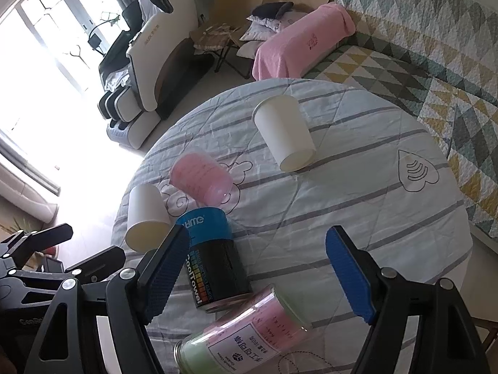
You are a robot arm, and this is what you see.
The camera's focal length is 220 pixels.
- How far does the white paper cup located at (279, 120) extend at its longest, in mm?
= 102
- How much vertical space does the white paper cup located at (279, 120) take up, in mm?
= 63
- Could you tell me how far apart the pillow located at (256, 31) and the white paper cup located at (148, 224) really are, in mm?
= 1307
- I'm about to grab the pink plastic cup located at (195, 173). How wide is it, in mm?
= 58
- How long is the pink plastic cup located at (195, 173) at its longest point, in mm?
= 82
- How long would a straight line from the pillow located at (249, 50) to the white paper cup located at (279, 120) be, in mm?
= 1134
